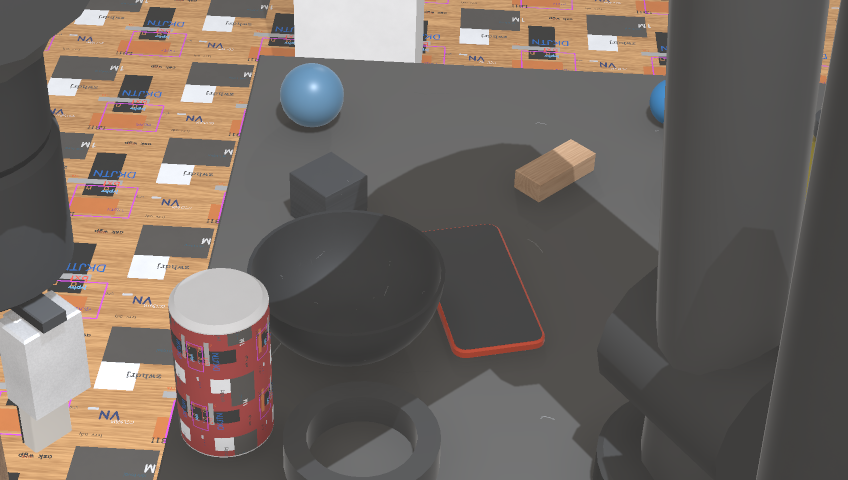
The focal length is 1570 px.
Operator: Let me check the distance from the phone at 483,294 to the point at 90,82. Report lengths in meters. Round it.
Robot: Straight line: 2.0 metres.
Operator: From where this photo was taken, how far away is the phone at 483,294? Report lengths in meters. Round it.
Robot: Approximately 1.2 metres.
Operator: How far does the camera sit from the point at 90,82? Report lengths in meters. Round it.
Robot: It's about 3.1 metres away.
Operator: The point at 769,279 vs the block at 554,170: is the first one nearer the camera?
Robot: yes
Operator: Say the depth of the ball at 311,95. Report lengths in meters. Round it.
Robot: 1.4 metres, roughly.
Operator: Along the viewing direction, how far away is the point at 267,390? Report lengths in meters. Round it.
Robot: About 1.1 metres.
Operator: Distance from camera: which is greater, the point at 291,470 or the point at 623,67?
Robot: The more distant is the point at 623,67.
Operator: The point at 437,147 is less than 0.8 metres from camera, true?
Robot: no
